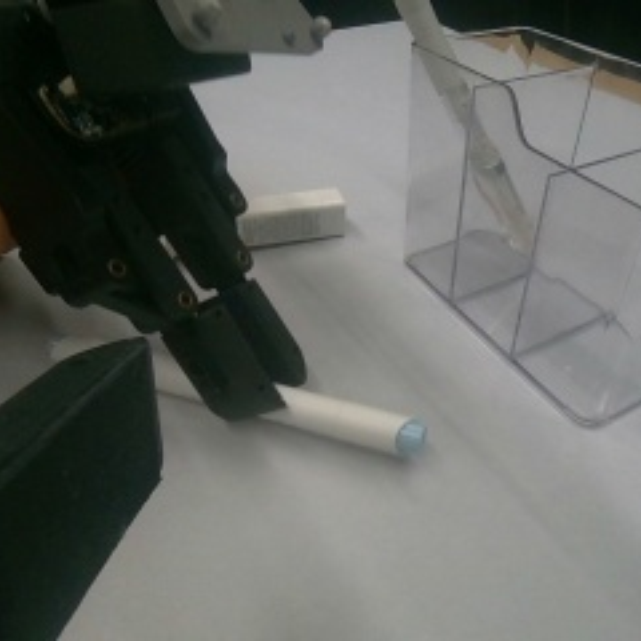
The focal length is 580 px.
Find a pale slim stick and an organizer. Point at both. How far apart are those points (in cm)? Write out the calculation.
Pale slim stick: at (380, 431), depth: about 19.0 cm
Organizer: at (623, 198), depth: about 15.8 cm
Difference across the image: about 9.6 cm
Depth difference = 19.0 - 15.8 = 3.2 cm
Straight-line distance = sqrt(difference across the image^2 + depth difference^2) = sqrt(9.6^2 + 3.2^2) = 10.1 cm
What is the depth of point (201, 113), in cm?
20.1
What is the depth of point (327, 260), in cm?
28.6
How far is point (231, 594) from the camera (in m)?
0.159
